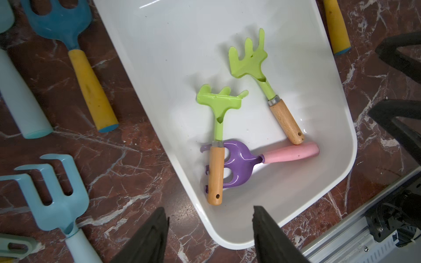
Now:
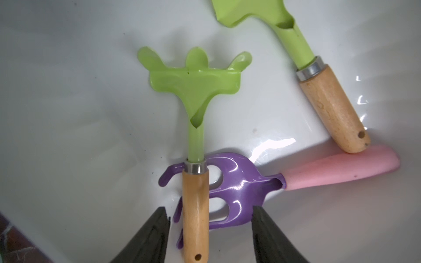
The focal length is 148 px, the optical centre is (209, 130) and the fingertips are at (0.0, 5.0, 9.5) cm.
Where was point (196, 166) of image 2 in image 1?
[219, 143]
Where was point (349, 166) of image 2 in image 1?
[295, 150]
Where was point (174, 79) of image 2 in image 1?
[209, 99]
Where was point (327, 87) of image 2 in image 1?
[282, 109]
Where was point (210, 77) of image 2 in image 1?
[226, 100]
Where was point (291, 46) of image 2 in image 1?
[265, 89]
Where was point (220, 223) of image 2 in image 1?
[228, 184]
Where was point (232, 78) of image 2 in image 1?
[237, 101]
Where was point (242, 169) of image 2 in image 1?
[241, 151]
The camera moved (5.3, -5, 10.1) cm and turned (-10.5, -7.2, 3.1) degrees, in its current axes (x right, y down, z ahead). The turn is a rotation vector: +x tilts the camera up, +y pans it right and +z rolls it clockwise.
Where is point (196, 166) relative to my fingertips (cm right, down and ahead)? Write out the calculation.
Same point in image 1: (219, 143)
Lens distortion: small
Without the rotation = (219, 143) rotated by (10.5, 7.2, -3.1) degrees = (238, 115)
Parallax in y = 115 - 166 = -51 px
Pixels from centre = 115 - 130 = -15 px
Depth = (focal length * move down - pixels from centre * move ahead) / parallax = (148 * (-5) - (-15) * 10.1) / (-51) = (-740 - (-151.5)) / (-51) = -588.5 / (-51) = 11.5 cm
Right of the camera ≈ -1.0 cm
Down from the camera ≈ 2.6 cm
Offset = (right, down, depth) - fingertips = (-1.0, 2.6, 11.5) - (0.0, 5.0, 9.5) = (-1.0, -2.4, 2.0) cm
Between the fingers? no
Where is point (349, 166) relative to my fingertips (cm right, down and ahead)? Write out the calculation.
Same point in image 1: (295, 150)
Lens distortion: small
Without the rotation = (295, 150) rotated by (10.5, 7.2, -3.1) degrees = (322, 118)
Parallax in y = 118 - 166 = -48 px
Pixels from centre = 118 - 130 = -12 px
Depth = (focal length * move down - pixels from centre * move ahead) / parallax = (148 * (-5) - (-12) * 10.1) / (-48) = (-740 - (-121.2)) / (-48) = -618.8 / (-48) = 12.9 cm
Right of the camera ≈ 12.3 cm
Down from the camera ≈ 2.9 cm
Offset = (right, down, depth) - fingertips = (12.3, 2.9, 12.9) - (0.0, 5.0, 9.5) = (12.3, -2.1, 3.4) cm
Between the fingers? no
